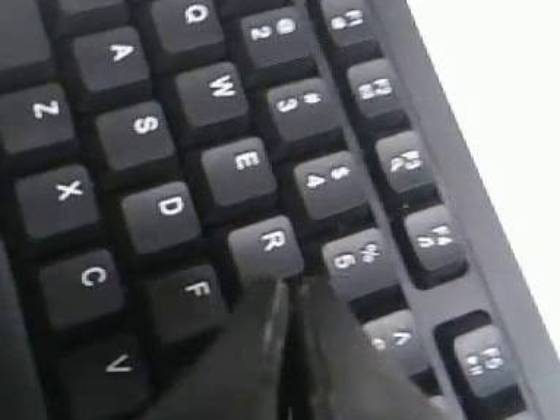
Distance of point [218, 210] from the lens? 15.4 cm
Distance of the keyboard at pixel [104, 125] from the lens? 15.3 cm
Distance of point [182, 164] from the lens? 15.7 cm
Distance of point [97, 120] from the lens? 15.3 cm
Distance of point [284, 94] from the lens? 16.3 cm
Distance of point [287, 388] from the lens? 10.4 cm
